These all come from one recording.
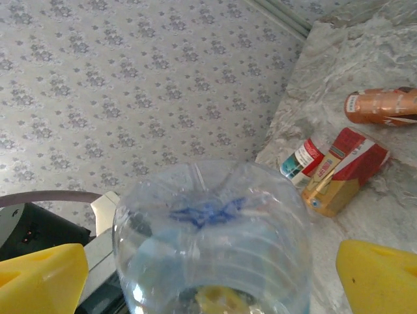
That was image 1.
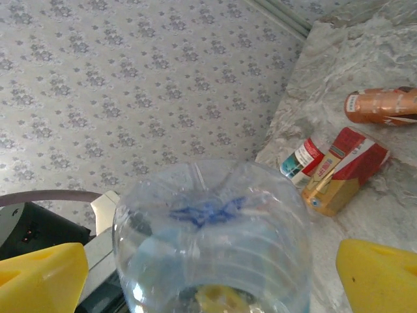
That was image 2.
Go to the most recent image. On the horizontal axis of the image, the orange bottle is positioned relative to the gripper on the right.
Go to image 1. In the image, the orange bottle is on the right.
